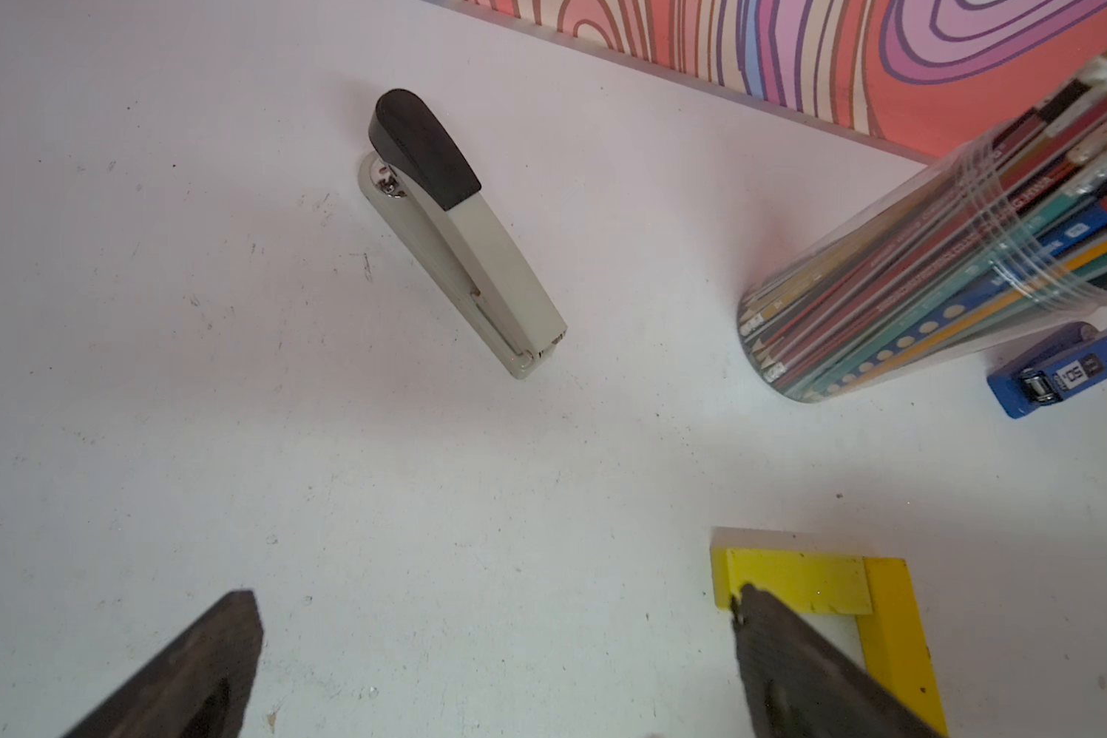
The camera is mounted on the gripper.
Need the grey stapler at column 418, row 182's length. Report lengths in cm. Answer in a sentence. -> Along its longest axis, the grey stapler at column 418, row 182 measures 13.9 cm.
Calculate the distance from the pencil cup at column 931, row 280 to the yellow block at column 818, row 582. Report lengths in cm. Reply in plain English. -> Straight-line distance, the pencil cup at column 931, row 280 to the yellow block at column 818, row 582: 15.2 cm.
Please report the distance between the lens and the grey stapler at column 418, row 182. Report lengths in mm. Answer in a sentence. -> The grey stapler at column 418, row 182 has a depth from the camera of 242 mm.
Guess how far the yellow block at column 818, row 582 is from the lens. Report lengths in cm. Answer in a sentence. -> The camera sees the yellow block at column 818, row 582 at a depth of 26.2 cm.
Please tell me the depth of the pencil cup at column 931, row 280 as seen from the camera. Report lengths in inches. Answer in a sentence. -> Relative to the camera, the pencil cup at column 931, row 280 sits at a depth of 8.7 in.
